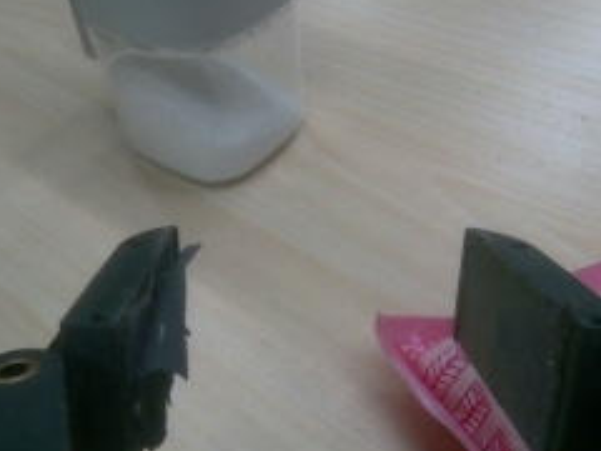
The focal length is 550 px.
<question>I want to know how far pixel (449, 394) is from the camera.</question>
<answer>147 mm</answer>
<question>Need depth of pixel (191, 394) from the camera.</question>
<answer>174 mm</answer>
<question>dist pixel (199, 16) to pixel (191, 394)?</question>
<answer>124 mm</answer>
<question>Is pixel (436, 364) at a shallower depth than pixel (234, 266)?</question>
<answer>Yes</answer>
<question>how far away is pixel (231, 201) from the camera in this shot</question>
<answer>231 mm</answer>
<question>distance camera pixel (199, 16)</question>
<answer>178 mm</answer>
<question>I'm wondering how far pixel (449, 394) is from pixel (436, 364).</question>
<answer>9 mm</answer>
